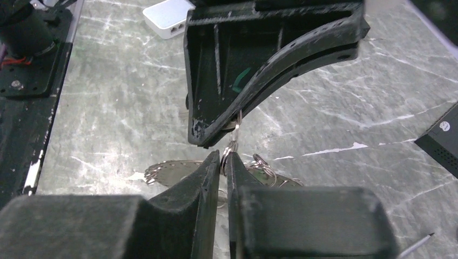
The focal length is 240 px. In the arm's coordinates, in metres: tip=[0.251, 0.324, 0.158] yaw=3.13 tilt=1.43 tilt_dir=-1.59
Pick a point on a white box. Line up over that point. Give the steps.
White box: pixel (167, 21)
Where the gripper would land: (218, 211)
Offset right in the image ≈ -0.102 m
Offset up in the image ≈ 0.315 m
Image right, in the arm's axes = (cos(yaw), sin(yaw)) = (cos(3.13), sin(3.13)) = (-1.000, 0.012)
Image up, in the arm's axes = (-sin(yaw), cos(yaw)) = (-0.012, -1.000)
Move = offset right × image right + offset up × image up = -0.102 × (-1.000, 0.012) + 0.315 × (-0.012, -1.000) = (0.098, -0.316) m
Goal = tip + move = (0.251, 0.324) + (0.098, -0.316) = (0.349, 0.008) m
Length of the move = √(0.098² + (-0.316)²) = 0.331 m
Already lined up (within 0.02 m)? 0.331 ≥ 0.02, so no
